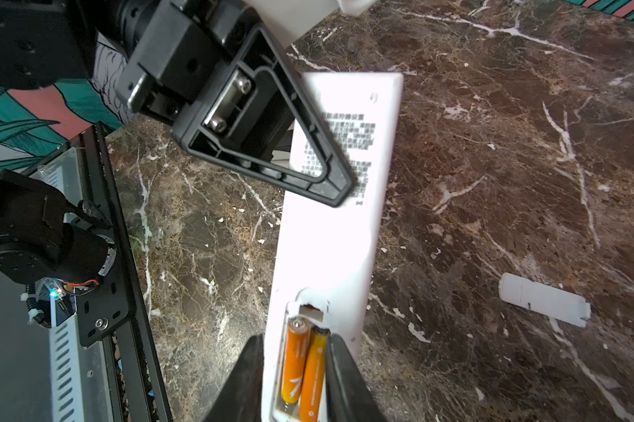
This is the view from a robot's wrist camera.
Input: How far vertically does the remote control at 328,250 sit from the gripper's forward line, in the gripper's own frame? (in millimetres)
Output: up: 14
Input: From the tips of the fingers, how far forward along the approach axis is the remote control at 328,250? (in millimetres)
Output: 37
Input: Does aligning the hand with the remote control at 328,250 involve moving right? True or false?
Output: True.
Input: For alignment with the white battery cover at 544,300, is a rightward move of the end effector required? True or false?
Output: True.
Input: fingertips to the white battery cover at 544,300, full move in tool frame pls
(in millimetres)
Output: right: 225 / down: 85 / forward: 101
